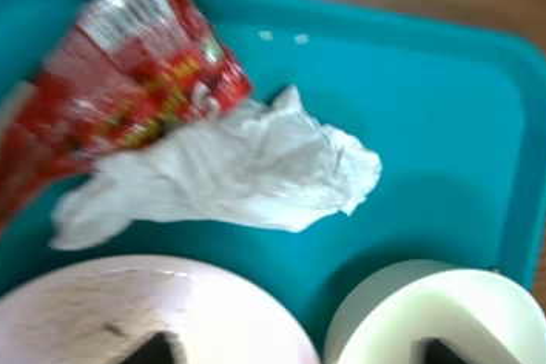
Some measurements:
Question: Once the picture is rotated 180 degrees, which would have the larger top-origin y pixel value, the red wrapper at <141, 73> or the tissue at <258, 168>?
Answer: the red wrapper

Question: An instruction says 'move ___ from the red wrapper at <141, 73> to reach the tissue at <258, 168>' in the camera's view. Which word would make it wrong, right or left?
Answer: left

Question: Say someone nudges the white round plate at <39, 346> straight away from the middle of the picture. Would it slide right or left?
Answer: left

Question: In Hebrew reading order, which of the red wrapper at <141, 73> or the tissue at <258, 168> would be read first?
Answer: the tissue

